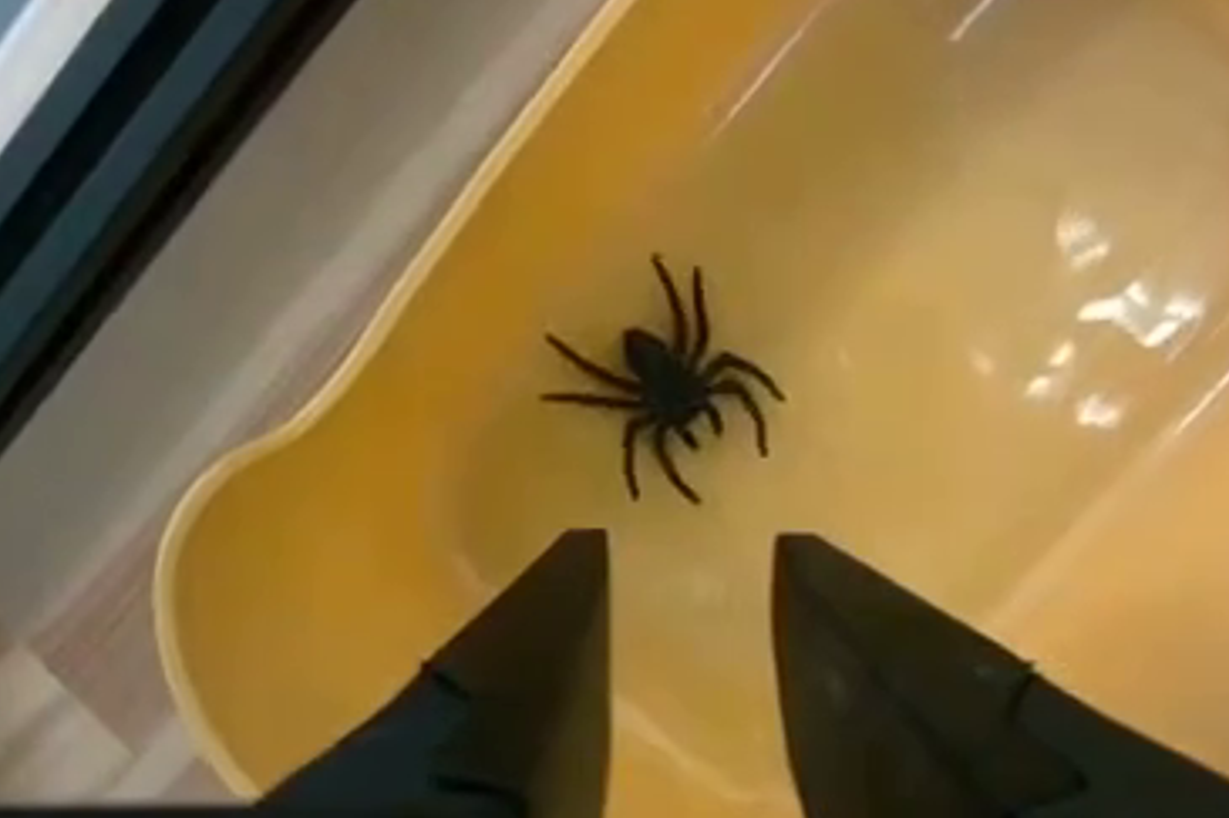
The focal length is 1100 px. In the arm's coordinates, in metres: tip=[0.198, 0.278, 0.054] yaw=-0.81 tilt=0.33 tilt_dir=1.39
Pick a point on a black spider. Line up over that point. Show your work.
Black spider: pixel (671, 385)
Spot straight below the gripper: (735, 491)
Error right in the picture: about -0.010 m
Error up in the picture: about 0.016 m
Picture right, in the arm's axes = (cos(yaw), sin(yaw)) = (cos(-0.81), sin(-0.81)) = (0.689, -0.724)
Picture up, in the arm's axes = (-sin(yaw), cos(yaw)) = (0.724, 0.689)
Move = error right * picture right + error up * picture up = -0.010 * (0.689, -0.724) + 0.016 * (0.724, 0.689) = (0.005, 0.018) m
Goal = tip + move = (0.198, 0.278) + (0.005, 0.018) = (0.203, 0.296) m
Distance to move = sqrt(0.005^2 + 0.018^2) = 0.019 m
Lined up already (within 0.02 m)? 0.019 < 0.02, so yes
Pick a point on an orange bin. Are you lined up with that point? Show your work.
Orange bin: pixel (1129, 143)
Spot straight below the gripper: (735, 491)
Error right in the picture: about 0.053 m
Error up in the picture: about 0.049 m
Picture right, in the arm's axes = (cos(yaw), sin(yaw)) = (cos(-0.81), sin(-0.81)) = (0.689, -0.724)
Picture up, in the arm's axes = (-sin(yaw), cos(yaw)) = (0.724, 0.689)
Move = error right * picture right + error up * picture up = 0.053 * (0.689, -0.724) + 0.049 * (0.724, 0.689) = (0.072, -0.005) m
Goal = tip + move = (0.198, 0.278) + (0.072, -0.005) = (0.270, 0.273) m
Distance to move = sqrt(0.072^2 + (-0.005)^2) = 0.072 m
Lined up (within 0.02 m)? 0.072 >= 0.02, so no
